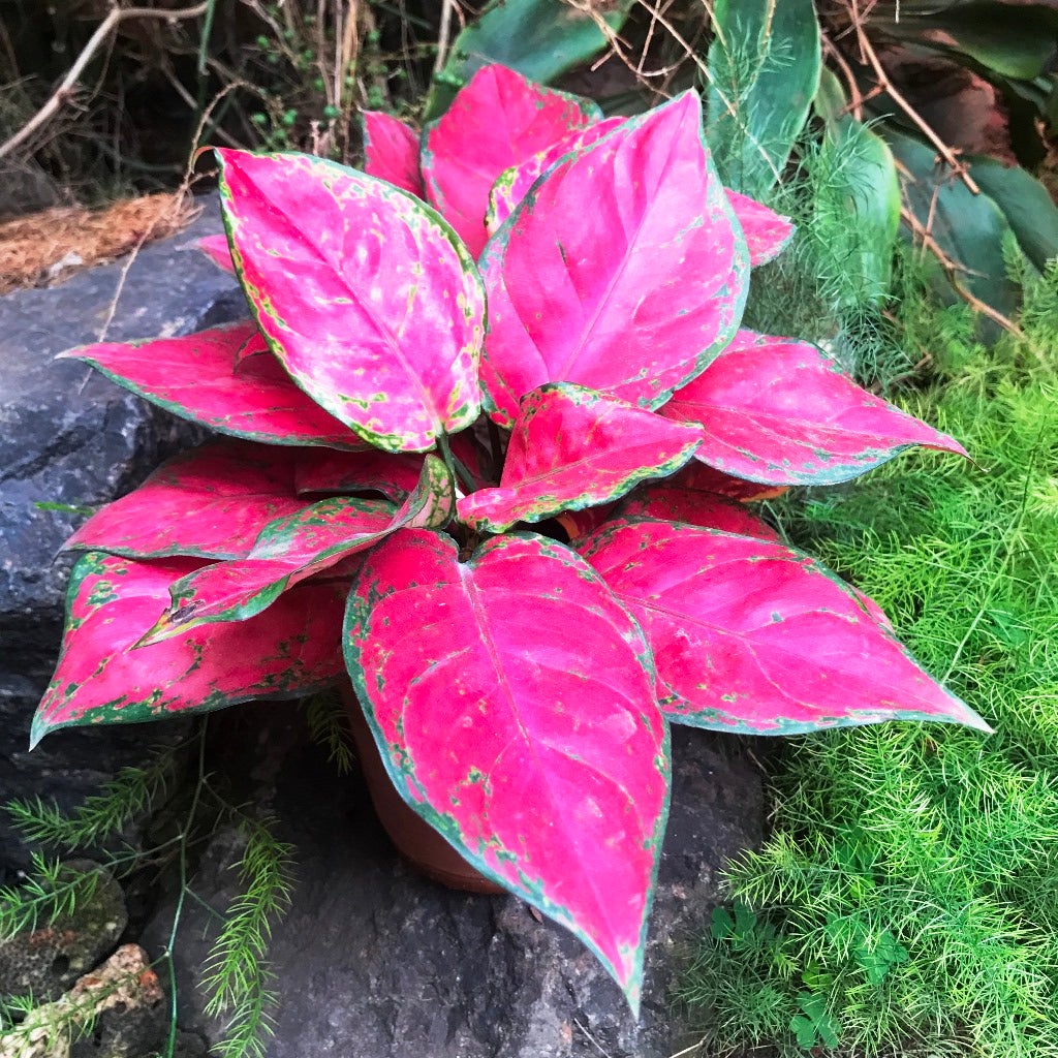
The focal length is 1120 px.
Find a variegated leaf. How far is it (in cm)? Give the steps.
Location: (758, 633)
Endpoints: (578, 548), (987, 729)
Size in the image = √((987 − 578)² + (729 − 548)²) = 447 px
Physical size ≈ 16.2 cm
Depth = focal length × physical size ÷ size in the image = 1120 × 16.2 ÷ 447 = 40.6 cm
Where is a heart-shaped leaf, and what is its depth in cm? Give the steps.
Location: (519, 724)
Endpoints: (412, 534), (636, 1004)
Size in the image = √((636 − 412)² + (1004 − 534)²) = 521 px
Physical size ≈ 16.4 cm
Depth = focal length × physical size ÷ size in the image = 1120 × 16.4 ÷ 521 = 35.3 cm
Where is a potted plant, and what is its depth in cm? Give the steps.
Location: (499, 489)
Endpoints: (218, 156), (981, 725)
Size in the image = √((981 − 218)² + (725 − 156)²) = 952 px
Physical size ≈ 35.7 cm
Depth = focal length × physical size ÷ size in the image = 1120 × 35.7 ÷ 952 = 42.0 cm
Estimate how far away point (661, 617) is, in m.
0.418
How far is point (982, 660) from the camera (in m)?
0.550
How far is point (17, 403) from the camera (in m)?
0.522
